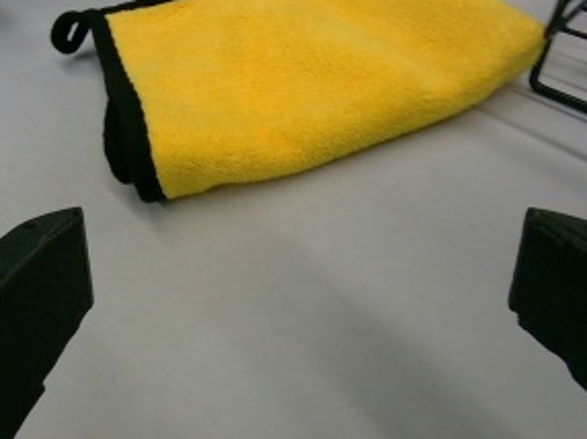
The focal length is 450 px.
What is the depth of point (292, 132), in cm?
18.8
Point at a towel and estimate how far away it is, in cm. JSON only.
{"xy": [278, 64], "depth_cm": 21.1}
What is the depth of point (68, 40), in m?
0.274
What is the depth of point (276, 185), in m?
0.196
